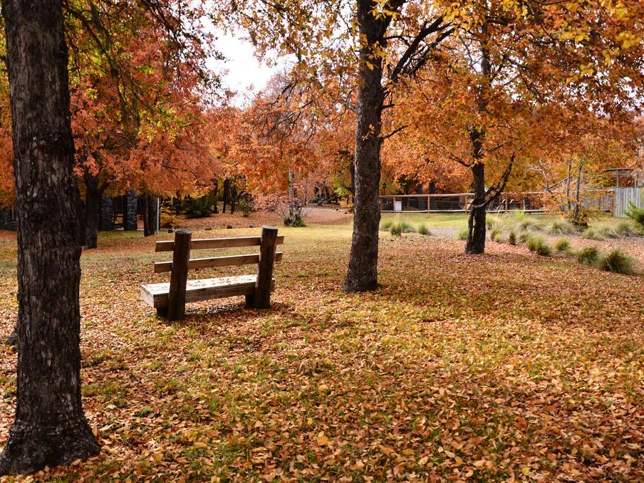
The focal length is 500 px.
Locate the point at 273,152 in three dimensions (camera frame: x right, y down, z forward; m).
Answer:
(-1.01, -1.86, 10.33)

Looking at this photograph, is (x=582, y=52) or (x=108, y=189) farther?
(x=108, y=189)

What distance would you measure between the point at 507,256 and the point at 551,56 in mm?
7105

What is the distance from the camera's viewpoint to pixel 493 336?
6.28 metres

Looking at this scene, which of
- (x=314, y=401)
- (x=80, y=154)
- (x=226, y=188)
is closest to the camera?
(x=314, y=401)

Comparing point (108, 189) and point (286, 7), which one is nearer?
point (286, 7)

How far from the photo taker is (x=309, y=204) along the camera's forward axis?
3464 centimetres

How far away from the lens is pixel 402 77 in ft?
26.6

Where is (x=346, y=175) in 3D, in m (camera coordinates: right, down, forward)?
(1.90, -5.08, 38.29)

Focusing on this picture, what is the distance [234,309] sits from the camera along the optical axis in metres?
7.78

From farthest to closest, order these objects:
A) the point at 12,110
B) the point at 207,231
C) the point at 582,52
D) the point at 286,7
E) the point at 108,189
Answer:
the point at 207,231 > the point at 108,189 > the point at 582,52 > the point at 286,7 > the point at 12,110

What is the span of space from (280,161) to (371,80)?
2.63 metres

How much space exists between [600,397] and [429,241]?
14.0 meters

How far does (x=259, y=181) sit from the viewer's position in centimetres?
1060

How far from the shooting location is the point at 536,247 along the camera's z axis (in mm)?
14412

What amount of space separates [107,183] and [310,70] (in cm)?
1547

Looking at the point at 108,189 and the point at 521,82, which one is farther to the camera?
the point at 108,189

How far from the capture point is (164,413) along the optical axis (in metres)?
4.49

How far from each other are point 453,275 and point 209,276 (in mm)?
5333

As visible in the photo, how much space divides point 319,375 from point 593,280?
7234mm

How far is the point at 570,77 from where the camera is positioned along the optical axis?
694 cm

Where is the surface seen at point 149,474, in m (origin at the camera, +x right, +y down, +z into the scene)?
(-1.24, 1.68, 3.60)

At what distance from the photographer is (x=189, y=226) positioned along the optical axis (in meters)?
30.2
